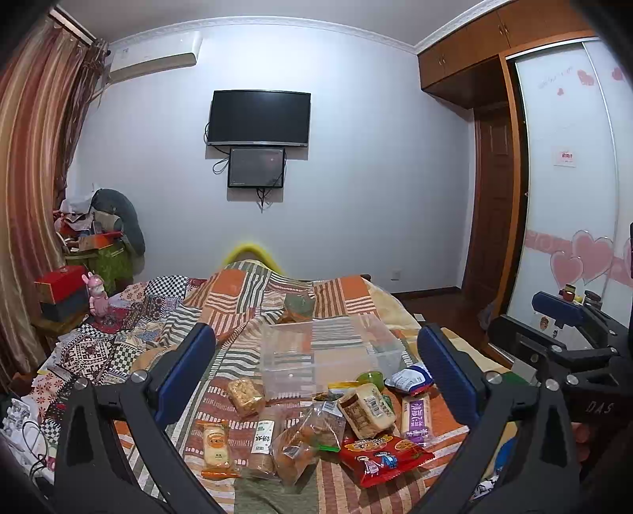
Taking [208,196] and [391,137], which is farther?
[391,137]

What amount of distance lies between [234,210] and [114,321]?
1156 millimetres

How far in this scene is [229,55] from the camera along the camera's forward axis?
1.352 metres

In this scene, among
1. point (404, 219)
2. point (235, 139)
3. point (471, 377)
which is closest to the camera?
point (471, 377)

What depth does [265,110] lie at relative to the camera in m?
1.494

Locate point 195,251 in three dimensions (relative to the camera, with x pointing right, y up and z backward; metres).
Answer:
(-0.929, 0.036, -1.685)

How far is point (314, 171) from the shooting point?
1754mm

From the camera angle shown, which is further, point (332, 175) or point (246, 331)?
point (332, 175)

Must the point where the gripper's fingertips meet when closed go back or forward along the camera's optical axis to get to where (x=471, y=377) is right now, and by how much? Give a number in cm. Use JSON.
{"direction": "back", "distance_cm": 6.2}

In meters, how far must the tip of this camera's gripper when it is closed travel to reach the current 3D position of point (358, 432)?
0.248

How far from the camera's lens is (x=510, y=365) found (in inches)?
39.42

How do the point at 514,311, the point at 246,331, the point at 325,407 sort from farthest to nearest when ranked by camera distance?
the point at 514,311, the point at 246,331, the point at 325,407

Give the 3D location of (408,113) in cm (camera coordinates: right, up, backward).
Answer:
(81.7, 127.4, -179.7)

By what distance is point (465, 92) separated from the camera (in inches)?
61.11

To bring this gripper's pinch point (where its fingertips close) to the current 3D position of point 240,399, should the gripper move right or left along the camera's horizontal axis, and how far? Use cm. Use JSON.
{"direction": "left", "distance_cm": 12.7}

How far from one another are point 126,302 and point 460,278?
9.456 feet

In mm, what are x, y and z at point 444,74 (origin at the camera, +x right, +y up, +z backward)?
(1070, 1534, -1414)

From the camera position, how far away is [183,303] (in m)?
0.761

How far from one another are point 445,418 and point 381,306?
579 mm

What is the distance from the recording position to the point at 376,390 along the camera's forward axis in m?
0.315

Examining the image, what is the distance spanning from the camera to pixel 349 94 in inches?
65.04

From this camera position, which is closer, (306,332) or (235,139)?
(306,332)

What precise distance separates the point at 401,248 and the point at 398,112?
1228 millimetres

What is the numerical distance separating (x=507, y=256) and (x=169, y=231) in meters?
2.308

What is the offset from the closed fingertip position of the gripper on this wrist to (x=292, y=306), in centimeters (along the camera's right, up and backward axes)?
(-8.4, -13.8, -68.5)

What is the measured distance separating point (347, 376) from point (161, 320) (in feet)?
2.857

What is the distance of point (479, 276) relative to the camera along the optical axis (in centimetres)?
203.1
